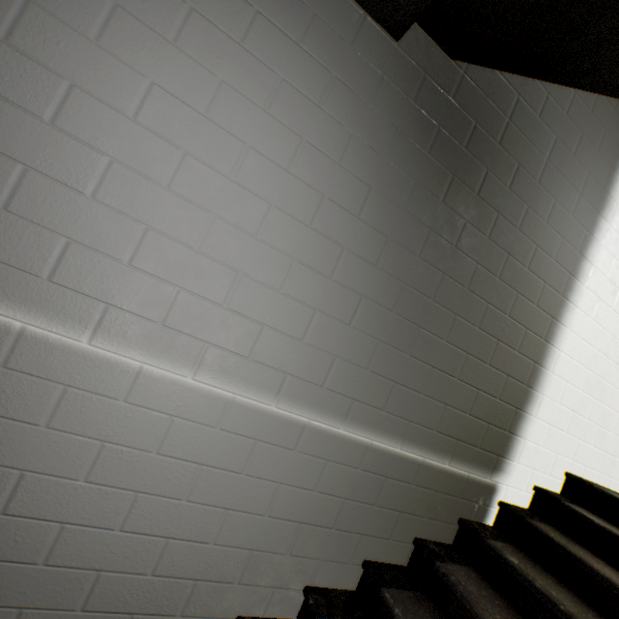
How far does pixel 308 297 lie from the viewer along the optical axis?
1.46 m

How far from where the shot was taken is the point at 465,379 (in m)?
1.88

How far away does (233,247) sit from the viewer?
132 centimetres

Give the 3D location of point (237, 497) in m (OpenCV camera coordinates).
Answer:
(-0.33, 0.87, 1.43)

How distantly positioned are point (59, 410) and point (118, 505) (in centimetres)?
46

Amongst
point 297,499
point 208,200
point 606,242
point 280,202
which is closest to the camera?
point 208,200

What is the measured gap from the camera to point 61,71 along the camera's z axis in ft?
3.49

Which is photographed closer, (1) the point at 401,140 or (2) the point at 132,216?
(2) the point at 132,216

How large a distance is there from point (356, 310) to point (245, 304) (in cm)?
56

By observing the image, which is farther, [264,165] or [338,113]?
[338,113]

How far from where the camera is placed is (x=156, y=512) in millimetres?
1305

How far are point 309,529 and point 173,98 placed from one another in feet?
6.70

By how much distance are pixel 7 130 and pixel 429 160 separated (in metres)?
1.76

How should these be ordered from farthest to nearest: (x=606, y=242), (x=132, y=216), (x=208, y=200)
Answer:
(x=606, y=242), (x=208, y=200), (x=132, y=216)

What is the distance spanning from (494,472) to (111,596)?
2.18 m

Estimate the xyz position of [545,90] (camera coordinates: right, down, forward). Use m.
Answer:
(1.45, -1.35, 1.90)

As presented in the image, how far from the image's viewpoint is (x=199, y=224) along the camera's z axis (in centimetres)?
126

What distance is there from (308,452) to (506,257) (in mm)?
1637

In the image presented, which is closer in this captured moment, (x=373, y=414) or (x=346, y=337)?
(x=346, y=337)

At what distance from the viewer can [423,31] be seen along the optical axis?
156 cm

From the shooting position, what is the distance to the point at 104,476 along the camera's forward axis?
1.22 m

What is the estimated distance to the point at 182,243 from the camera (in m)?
1.25

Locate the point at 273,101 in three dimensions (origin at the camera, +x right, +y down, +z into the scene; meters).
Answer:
(-0.16, -0.89, 1.33)
